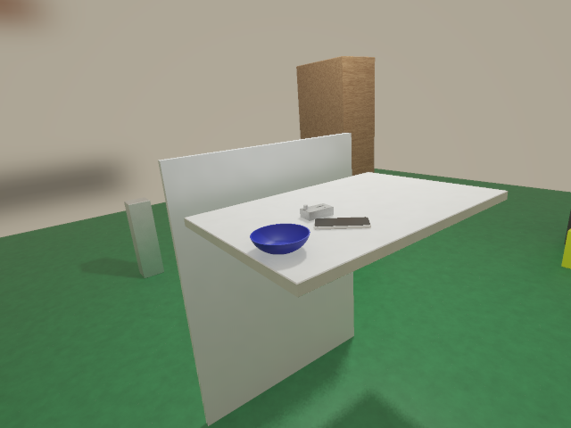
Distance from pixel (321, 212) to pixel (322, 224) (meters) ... 0.077
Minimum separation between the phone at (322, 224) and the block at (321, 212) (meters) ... 0.013
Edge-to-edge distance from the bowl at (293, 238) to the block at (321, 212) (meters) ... 0.130
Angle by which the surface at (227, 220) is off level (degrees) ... 0
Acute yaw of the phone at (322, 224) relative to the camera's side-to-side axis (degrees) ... 6
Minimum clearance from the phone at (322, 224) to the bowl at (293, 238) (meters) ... 0.078
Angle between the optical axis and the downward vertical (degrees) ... 73
